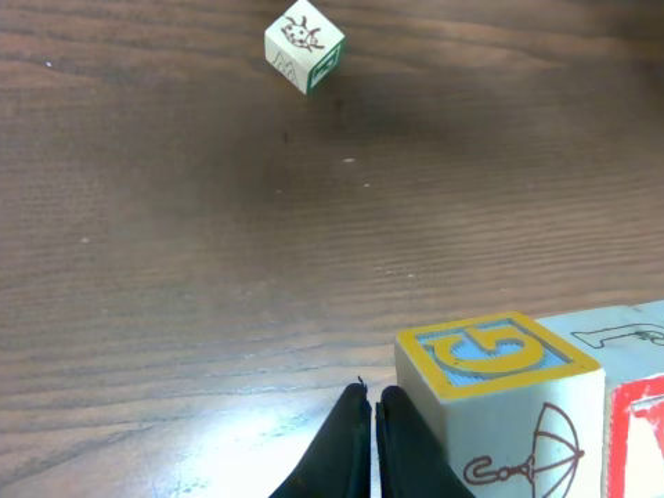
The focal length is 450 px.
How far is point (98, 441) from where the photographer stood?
232mm

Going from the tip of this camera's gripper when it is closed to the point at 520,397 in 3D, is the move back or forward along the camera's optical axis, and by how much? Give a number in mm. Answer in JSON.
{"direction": "back", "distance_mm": 18}

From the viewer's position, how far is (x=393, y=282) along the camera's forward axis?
0.26 m

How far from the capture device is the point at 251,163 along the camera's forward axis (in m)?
0.26

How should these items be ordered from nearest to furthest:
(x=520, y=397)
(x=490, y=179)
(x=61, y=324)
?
(x=520, y=397) < (x=61, y=324) < (x=490, y=179)

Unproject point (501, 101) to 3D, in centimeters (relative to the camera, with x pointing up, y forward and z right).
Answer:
(9.5, 27.9, 10.9)

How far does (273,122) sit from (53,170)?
0.377 ft

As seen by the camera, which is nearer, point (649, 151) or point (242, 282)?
point (242, 282)

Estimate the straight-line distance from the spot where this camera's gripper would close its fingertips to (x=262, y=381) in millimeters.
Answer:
160

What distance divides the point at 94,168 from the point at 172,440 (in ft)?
0.48

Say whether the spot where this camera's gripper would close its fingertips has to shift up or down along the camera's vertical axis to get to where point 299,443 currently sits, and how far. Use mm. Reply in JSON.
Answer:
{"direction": "down", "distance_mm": 70}

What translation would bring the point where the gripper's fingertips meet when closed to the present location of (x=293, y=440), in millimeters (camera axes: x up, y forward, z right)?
(-68, 148, -28)

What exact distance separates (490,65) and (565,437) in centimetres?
26.1

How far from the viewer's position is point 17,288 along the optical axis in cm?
23.5

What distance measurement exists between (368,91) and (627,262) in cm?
20.2

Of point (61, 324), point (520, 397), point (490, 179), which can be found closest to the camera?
point (520, 397)

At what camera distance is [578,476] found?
0.268 ft

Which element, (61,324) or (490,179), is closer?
(61,324)

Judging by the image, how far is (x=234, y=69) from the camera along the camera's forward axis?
0.26 m

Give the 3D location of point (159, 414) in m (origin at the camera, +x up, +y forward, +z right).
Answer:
(-0.084, 0.236, -0.087)

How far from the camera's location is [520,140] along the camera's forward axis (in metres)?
0.28

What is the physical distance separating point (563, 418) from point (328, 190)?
0.647 feet

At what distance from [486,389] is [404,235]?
18.8 centimetres

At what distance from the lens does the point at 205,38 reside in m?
0.26

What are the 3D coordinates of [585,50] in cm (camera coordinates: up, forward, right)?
(13.8, 29.3, 17.6)

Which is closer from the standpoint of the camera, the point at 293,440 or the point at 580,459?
the point at 580,459

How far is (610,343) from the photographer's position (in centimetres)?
9.4
